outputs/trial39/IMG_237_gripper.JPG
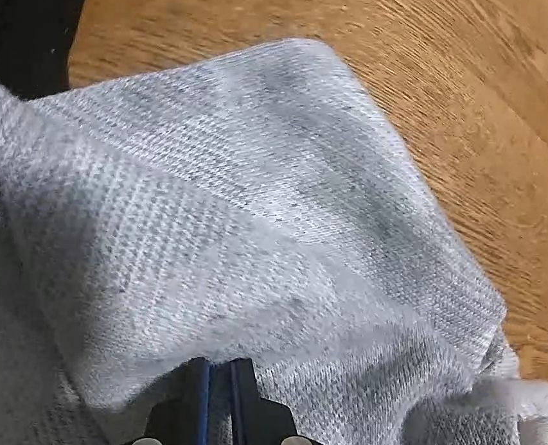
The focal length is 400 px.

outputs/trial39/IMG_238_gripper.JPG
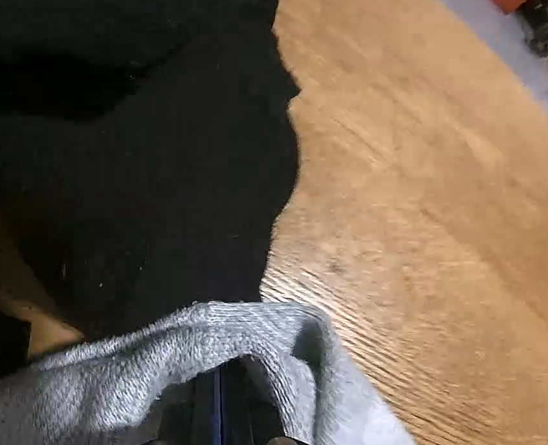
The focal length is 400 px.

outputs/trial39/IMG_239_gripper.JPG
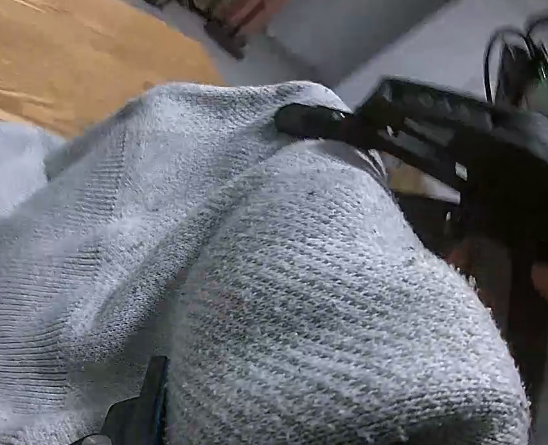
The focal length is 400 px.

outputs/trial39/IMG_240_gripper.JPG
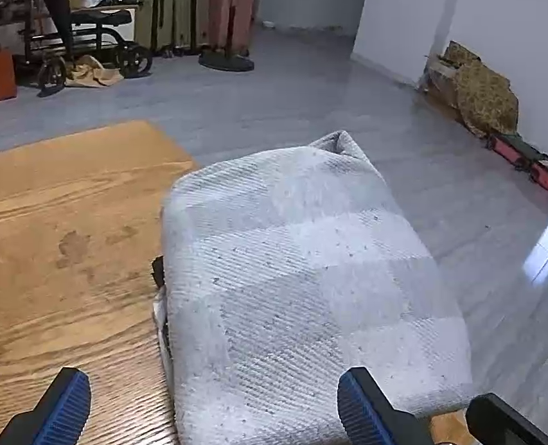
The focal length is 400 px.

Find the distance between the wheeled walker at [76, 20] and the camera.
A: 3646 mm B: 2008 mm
B
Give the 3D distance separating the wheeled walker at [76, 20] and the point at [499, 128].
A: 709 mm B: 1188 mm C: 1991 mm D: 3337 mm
D
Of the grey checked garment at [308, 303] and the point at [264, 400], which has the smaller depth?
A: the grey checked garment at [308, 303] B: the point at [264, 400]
B
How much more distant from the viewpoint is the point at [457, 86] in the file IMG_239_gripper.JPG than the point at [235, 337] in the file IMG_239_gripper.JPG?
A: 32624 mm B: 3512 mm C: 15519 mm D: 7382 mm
B
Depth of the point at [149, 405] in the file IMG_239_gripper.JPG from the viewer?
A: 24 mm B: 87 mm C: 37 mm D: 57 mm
B
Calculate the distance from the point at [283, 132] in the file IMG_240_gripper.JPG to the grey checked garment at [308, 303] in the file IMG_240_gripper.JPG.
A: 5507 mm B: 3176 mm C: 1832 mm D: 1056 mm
C
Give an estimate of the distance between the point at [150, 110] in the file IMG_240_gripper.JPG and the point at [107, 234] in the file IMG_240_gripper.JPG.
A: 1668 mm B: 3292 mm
A
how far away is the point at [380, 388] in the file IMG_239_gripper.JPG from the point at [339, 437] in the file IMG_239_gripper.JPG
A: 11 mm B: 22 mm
A
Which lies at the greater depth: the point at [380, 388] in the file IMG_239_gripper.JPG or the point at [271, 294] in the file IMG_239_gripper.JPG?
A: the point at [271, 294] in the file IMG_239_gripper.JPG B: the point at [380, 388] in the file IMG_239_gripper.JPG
A
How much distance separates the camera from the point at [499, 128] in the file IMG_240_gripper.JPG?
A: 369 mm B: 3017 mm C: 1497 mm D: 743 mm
B
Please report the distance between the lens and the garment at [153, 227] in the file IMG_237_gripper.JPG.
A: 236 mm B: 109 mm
B
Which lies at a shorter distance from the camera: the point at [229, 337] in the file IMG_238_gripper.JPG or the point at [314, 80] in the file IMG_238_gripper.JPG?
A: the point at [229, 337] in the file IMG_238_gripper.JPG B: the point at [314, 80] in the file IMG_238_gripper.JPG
A
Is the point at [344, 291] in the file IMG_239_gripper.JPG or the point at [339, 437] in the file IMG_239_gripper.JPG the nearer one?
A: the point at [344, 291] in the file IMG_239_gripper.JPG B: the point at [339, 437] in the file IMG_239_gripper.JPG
B
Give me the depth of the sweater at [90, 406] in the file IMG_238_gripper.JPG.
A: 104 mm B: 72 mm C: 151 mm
A
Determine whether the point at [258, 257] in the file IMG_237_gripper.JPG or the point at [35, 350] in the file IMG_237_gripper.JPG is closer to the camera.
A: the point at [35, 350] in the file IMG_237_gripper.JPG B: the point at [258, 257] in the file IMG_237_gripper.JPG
A
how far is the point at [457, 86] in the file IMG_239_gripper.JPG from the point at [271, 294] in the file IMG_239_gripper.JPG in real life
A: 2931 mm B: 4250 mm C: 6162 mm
B
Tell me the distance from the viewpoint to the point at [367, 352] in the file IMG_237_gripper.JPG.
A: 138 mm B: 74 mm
A
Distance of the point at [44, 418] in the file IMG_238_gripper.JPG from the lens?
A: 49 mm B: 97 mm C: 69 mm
B
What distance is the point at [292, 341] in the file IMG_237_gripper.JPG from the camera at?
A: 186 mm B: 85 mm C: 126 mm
C
